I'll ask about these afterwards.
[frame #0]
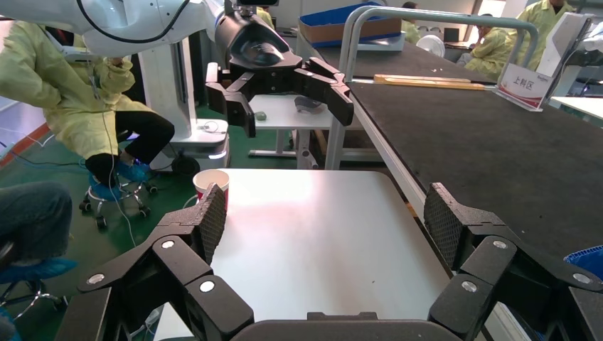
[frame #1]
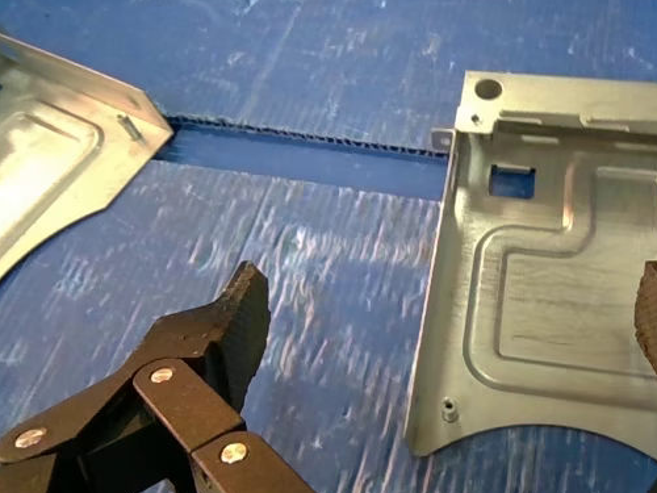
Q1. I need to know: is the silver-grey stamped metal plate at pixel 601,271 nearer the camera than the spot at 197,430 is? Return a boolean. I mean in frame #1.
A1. false

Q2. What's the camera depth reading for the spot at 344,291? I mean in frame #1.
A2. 17.1 cm

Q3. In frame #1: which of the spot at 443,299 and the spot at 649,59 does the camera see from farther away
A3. the spot at 649,59

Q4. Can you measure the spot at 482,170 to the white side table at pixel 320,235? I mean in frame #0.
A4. 38.5 cm

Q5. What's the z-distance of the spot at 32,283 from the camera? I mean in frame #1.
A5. 19.4 cm

